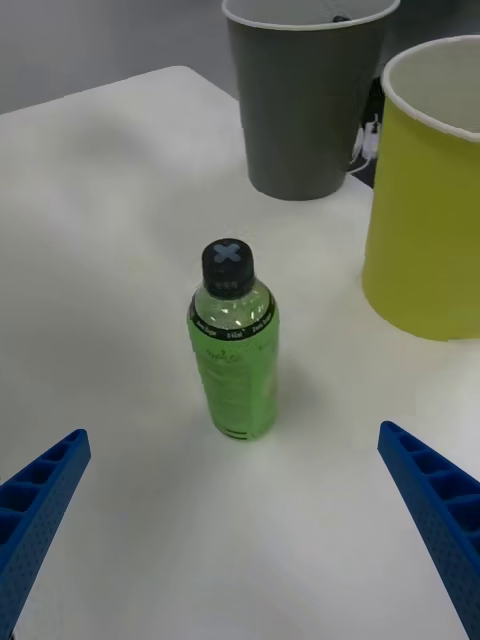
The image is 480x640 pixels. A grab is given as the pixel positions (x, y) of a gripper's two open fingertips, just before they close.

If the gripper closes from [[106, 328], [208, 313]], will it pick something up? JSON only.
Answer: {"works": false, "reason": "finger_hits_object"}

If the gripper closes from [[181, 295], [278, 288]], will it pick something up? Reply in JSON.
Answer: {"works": true}

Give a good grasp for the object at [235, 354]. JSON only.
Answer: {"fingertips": [[180, 302], [281, 294]]}

